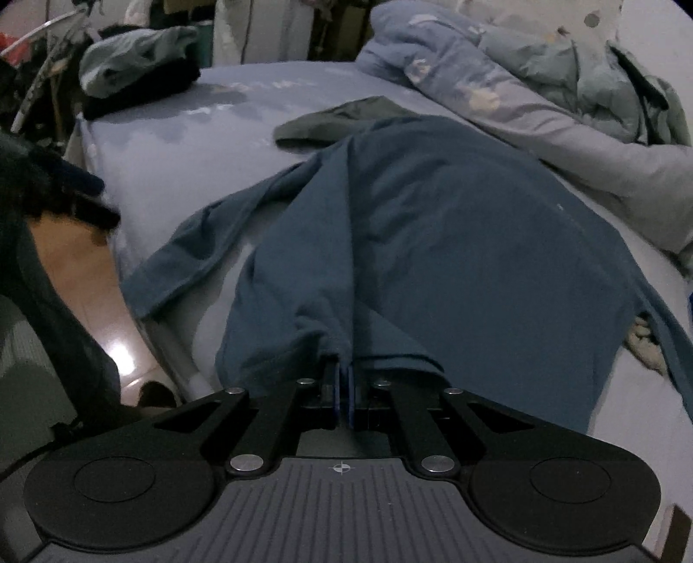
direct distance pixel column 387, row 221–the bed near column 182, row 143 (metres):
0.295
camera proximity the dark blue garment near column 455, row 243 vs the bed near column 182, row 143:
dark blue garment
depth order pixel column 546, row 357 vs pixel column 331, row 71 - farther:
pixel column 331, row 71
